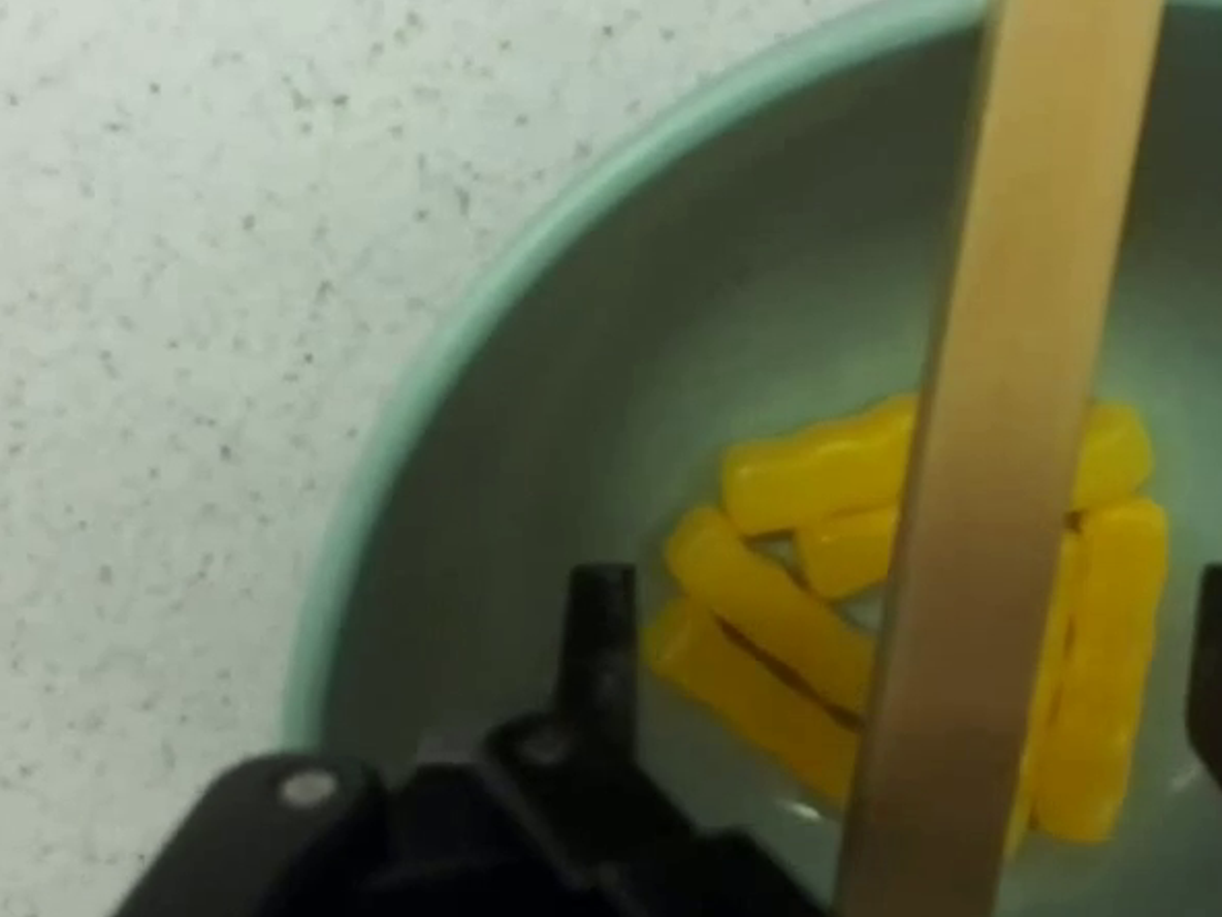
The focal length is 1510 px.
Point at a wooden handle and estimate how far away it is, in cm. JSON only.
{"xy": [995, 500], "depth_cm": 13.7}
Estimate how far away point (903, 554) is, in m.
0.141
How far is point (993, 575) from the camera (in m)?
0.139
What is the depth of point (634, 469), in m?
0.213
